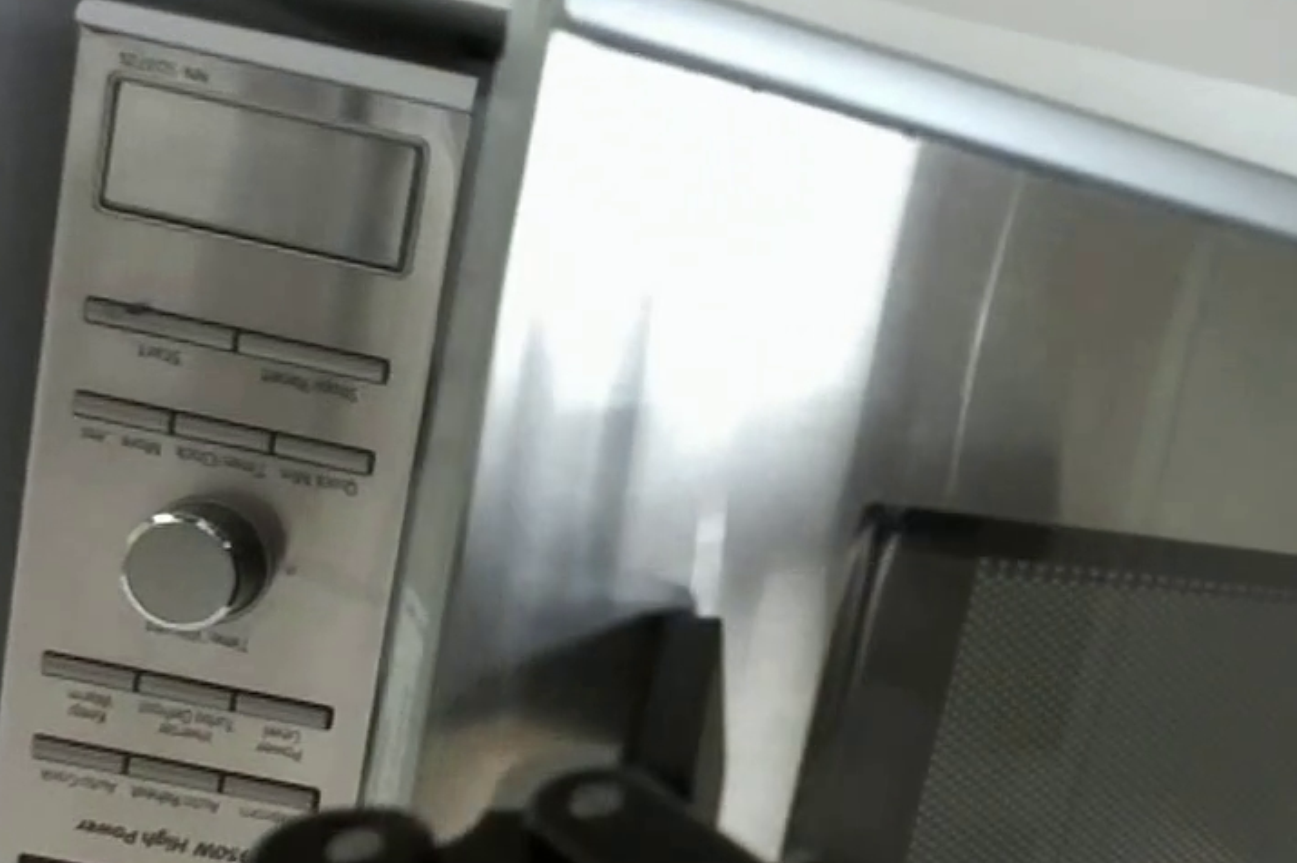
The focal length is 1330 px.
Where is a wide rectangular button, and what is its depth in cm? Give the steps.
Position in the image: (262, 347)
Endpoints: (238, 341), (387, 373)
Span in the image = √((387 - 238)² + (373 - 341)²) = 152 px
Actual span ≈ 3.4 cm
Depth = focal length · actual span / span in the image = 1330 · 3.4 / 152 = 29.8 cm
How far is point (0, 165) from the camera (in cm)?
34.0
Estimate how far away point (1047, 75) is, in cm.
28.8
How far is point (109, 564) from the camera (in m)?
0.309
